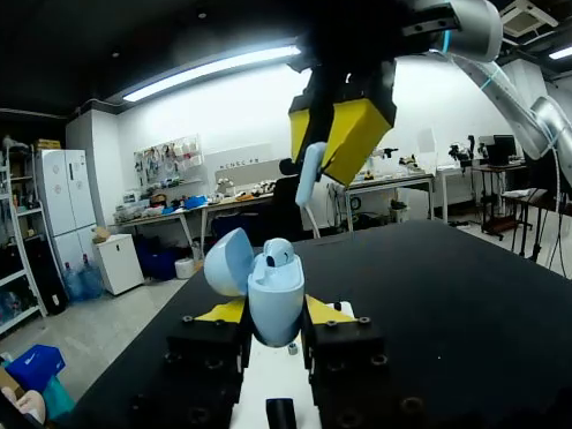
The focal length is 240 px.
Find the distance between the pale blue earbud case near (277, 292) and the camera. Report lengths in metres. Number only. 0.087
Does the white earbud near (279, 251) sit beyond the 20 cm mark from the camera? No
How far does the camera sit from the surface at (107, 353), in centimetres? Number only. 118.5
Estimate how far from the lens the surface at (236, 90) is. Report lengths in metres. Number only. 2.984
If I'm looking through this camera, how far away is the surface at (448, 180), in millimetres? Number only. 2928
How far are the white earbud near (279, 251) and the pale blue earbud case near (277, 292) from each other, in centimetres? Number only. 2.5
